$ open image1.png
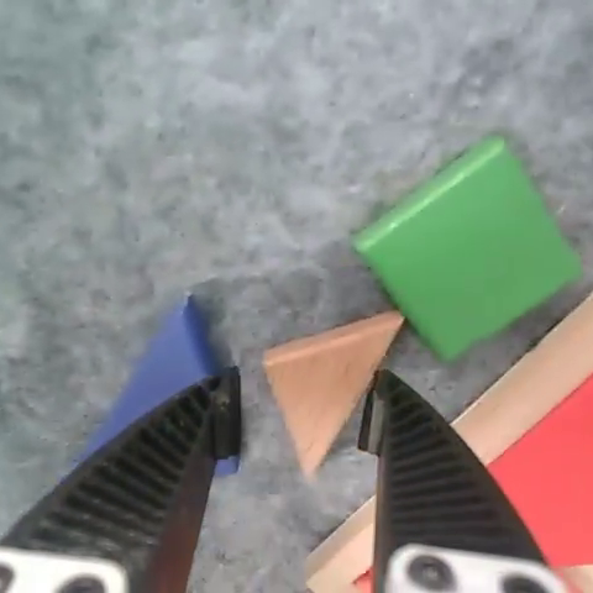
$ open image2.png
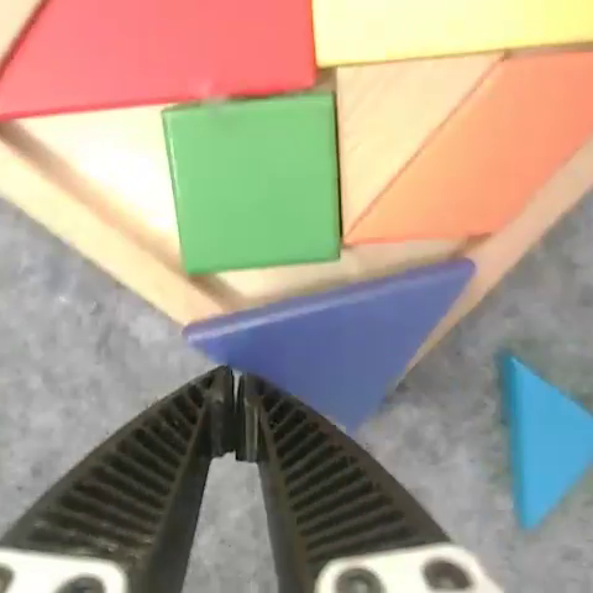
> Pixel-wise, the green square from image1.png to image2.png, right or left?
left
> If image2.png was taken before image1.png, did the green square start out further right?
no
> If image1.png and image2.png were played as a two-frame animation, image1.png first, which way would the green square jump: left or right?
left
